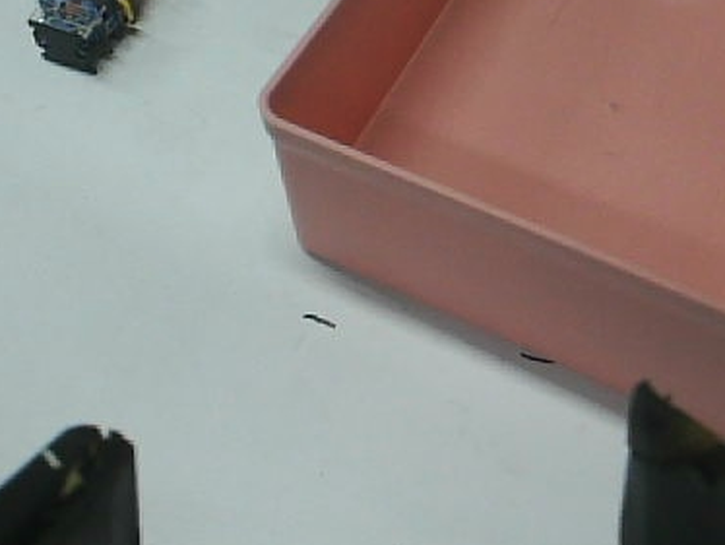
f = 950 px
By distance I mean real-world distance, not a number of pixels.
**Question:** Find the distance between the spot at pixel (481, 41) and the spot at pixel (520, 202).
**Answer:** 107 mm.

**Question:** Find the distance between the spot at pixel (532, 179) and the spot at pixel (123, 503).
**Answer:** 384 mm.

**Question:** Find the distance between the spot at pixel (609, 538) and the spot at pixel (630, 266).
**Answer:** 120 mm.

